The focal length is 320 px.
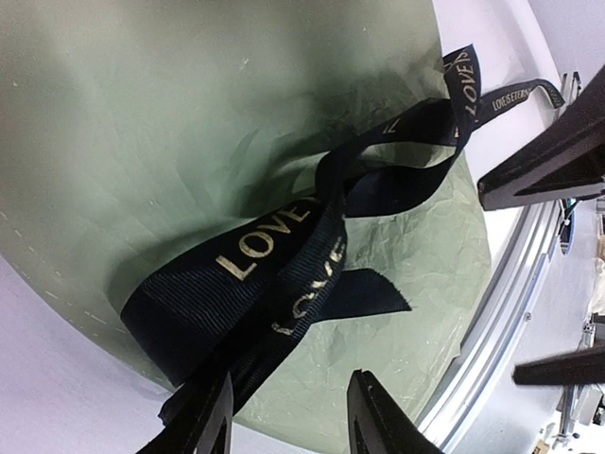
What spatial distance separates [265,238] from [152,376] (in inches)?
2.60

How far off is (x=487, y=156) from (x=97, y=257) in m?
0.290

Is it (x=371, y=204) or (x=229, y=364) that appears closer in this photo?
(x=229, y=364)

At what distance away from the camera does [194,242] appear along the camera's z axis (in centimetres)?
9.8

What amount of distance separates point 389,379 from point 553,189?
0.122 metres

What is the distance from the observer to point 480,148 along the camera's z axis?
24.1 centimetres

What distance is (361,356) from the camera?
143 millimetres

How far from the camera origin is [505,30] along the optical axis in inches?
11.18

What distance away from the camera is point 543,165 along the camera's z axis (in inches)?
2.98

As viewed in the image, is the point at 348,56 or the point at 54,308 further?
the point at 348,56

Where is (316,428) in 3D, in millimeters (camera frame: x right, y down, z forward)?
(11, 103, 136)

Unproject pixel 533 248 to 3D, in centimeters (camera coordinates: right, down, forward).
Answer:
(26.2, 3.0, 28.5)

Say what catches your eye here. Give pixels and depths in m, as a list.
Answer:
- black ribbon (285, 256): 0.089 m
- paper (190, 113): 0.086 m

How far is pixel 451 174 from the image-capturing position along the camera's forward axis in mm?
162

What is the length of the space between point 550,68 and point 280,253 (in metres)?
0.576

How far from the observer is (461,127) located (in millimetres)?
139

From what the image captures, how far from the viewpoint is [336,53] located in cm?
10.8

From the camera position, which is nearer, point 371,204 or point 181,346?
point 181,346
